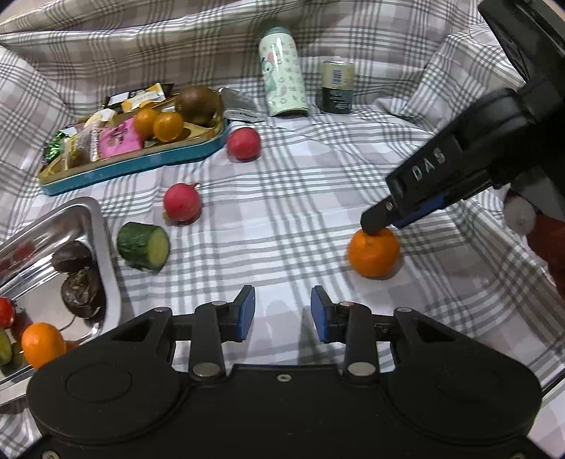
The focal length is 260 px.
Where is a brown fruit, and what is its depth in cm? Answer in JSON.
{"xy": [197, 104], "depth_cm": 30.7}
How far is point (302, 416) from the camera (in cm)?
4.6
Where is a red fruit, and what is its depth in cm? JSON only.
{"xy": [244, 142], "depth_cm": 28.7}
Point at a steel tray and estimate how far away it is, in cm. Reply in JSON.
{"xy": [63, 224], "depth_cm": 20.4}
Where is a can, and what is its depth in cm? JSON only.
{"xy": [338, 75], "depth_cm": 36.8}
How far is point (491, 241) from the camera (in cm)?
21.7
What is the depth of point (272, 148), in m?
0.326
